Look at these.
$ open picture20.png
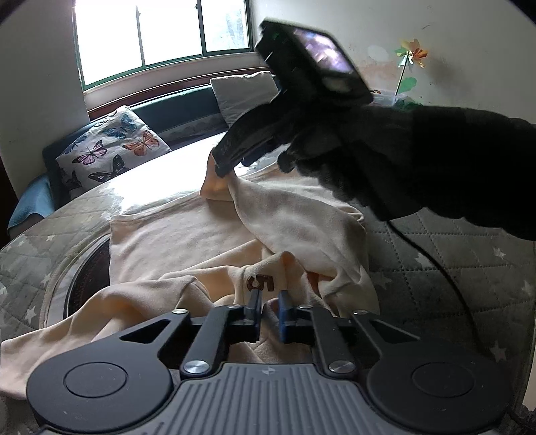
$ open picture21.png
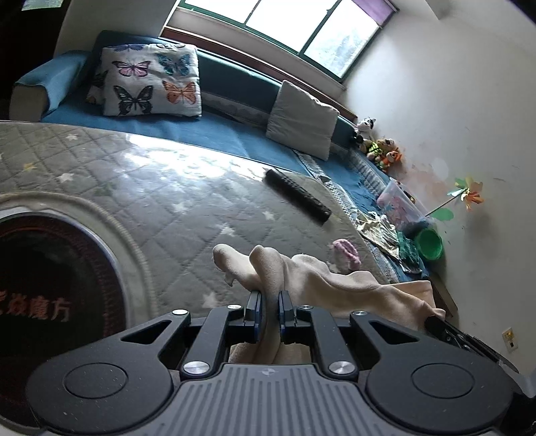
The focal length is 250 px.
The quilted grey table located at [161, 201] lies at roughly 0.329 metres from the camera.
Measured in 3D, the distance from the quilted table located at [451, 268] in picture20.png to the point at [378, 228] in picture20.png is 0.097 metres.
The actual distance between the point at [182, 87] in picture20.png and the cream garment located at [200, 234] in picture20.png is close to 2.278 metres.
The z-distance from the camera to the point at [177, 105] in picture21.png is 1.188 metres.
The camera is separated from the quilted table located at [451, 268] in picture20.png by 0.208 metres.
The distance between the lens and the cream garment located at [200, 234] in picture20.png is 0.280 metres.
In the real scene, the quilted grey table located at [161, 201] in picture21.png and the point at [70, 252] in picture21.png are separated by 0.151 metres, point to point.
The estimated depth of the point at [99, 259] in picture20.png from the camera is 0.261 metres.
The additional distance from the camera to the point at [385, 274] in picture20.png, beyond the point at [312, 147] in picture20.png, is 0.029 metres.
